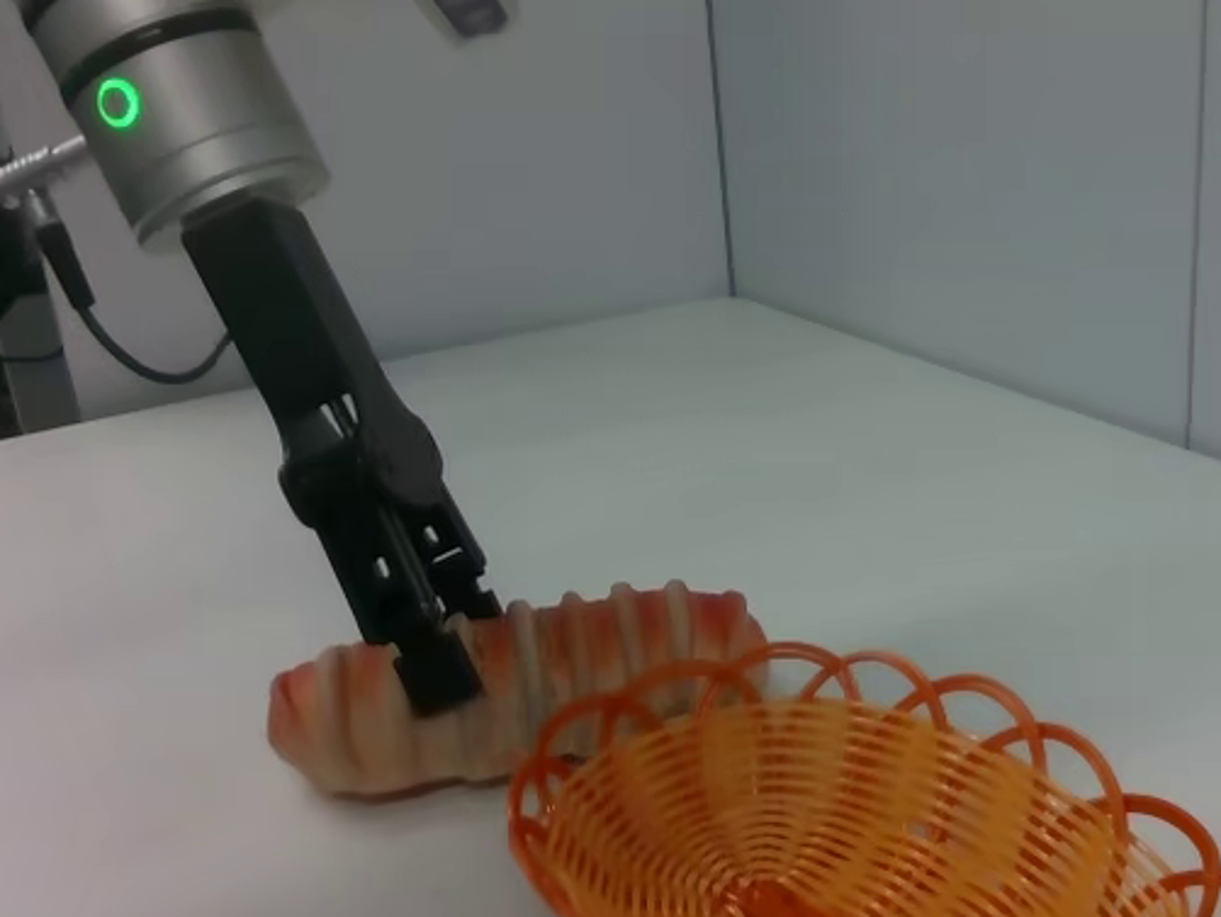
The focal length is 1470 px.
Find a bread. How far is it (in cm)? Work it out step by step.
Pixel: (616, 631)
Endpoints: (277, 749), (763, 627)
Size in the image = √((763 - 277)² + (749 - 627)²) = 501 px
True size ≈ 14.5 cm
Distance from the camera = focal length × true size / size in the image = 1470 × 14.5 / 501 = 42.5 cm
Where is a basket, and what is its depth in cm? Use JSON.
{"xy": [689, 852], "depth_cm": 36.6}
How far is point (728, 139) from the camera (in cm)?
98.0
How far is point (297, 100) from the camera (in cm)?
85.4
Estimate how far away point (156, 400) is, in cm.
85.9
